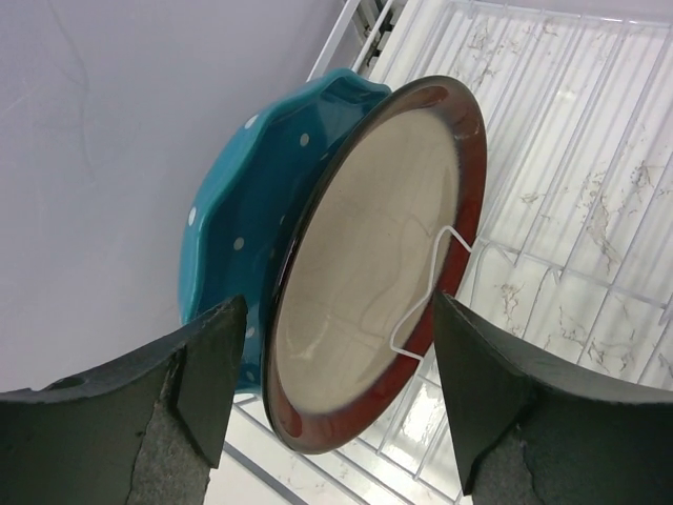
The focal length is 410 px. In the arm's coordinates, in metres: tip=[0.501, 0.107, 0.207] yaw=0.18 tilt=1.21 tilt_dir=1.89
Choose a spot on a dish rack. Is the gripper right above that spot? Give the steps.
Dish rack: at (571, 265)
Spot straight below the gripper: (419, 343)
Gap right in the picture ≈ 0.108 m
Gap up in the picture ≈ 0.052 m
Picture right, in the arm's axes = (cos(yaw), sin(yaw)) = (cos(0.18), sin(0.18)) = (0.984, 0.179)
Picture up, in the arm's axes = (-sin(yaw), cos(yaw)) = (-0.179, 0.984)
Move = gap right × picture right + gap up × picture up = 0.108 × (0.984, 0.179) + 0.052 × (-0.179, 0.984) = (0.097, 0.070) m
Target = tip + move = (0.501, 0.107) + (0.097, 0.070) = (0.598, 0.177) m
Length of the move = √(0.097² + 0.070²) = 0.120 m
Lined up (within 0.02 m)? 0.120 ≥ 0.02, so no
